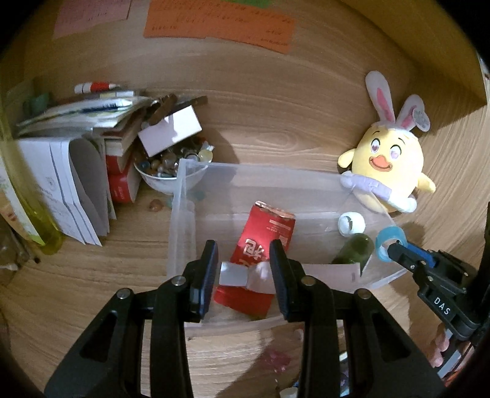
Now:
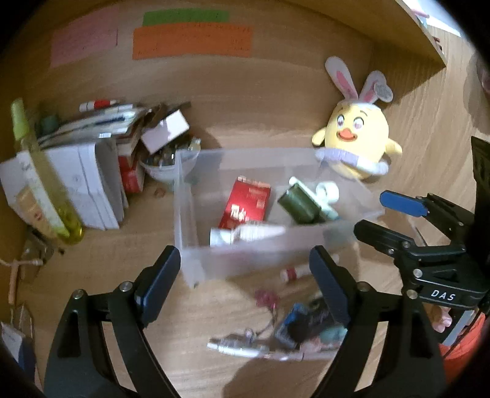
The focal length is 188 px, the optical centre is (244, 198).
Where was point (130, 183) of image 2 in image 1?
[119, 190]
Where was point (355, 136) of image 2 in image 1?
[390, 166]
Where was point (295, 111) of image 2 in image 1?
[326, 126]
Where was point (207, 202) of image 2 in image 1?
[213, 227]
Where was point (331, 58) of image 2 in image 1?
[374, 72]
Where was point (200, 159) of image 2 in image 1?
[209, 171]
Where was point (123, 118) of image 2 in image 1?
[116, 108]
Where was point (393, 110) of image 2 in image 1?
[428, 141]
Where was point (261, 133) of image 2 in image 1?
[285, 146]
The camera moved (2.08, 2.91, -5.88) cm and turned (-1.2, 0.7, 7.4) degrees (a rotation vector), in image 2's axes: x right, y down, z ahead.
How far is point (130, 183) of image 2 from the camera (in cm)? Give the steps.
Match in image 1: (119, 190)
Lens distortion: too large to triangulate
Depth by eye ≈ 24.9 cm
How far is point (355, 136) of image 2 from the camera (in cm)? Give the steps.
Match in image 1: (390, 166)
Lens distortion: too large to triangulate
Depth by eye ≈ 31.1 cm
